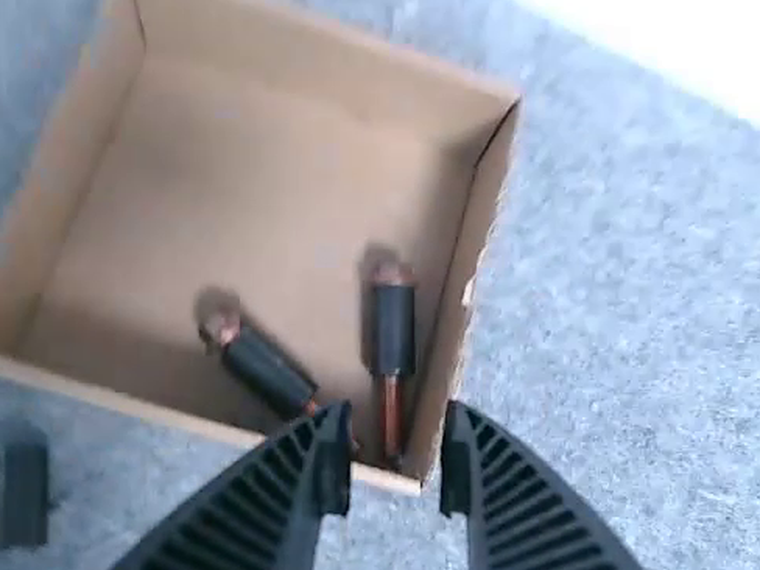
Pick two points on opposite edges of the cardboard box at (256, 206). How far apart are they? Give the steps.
Real size ≈ 14.7 cm
Endpoints: (183, 427), (319, 20)
Size in the image = √((319 − 183)² + (427 − 20)²) = 429 px
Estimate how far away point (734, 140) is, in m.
0.333
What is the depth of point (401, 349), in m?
0.266
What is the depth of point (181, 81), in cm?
29.1
